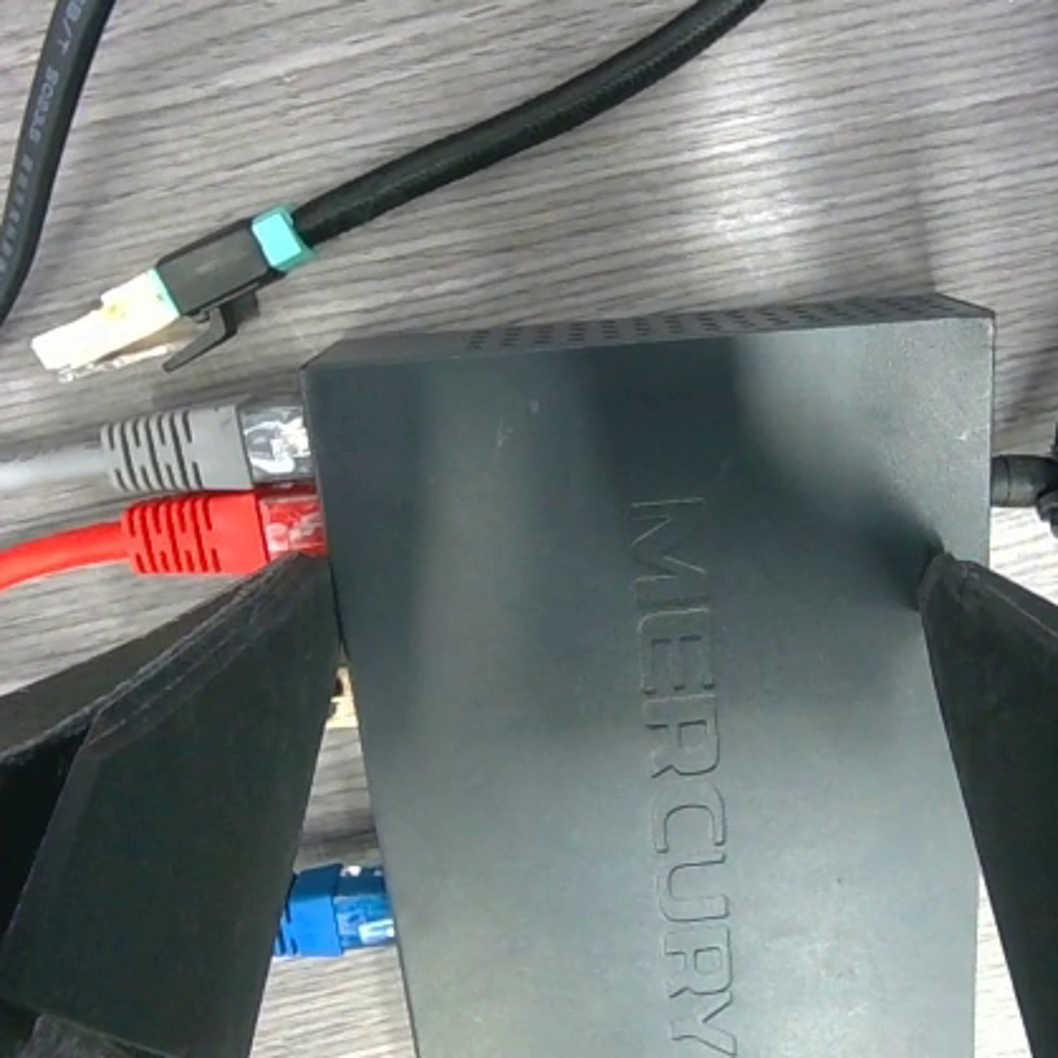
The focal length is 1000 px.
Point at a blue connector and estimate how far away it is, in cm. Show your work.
Position in the image: (339, 912)
Endpoints: (335, 864), (335, 955)
Apparent span = 955 - 864 = 91 px
Physical span: about 1.5 cm
Depth = focal length * physical span / apparent span = 1000 * 1.5 / 91 = 16.5 cm
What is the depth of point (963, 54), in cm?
15.5
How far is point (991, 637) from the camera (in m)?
0.122
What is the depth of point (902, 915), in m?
0.167
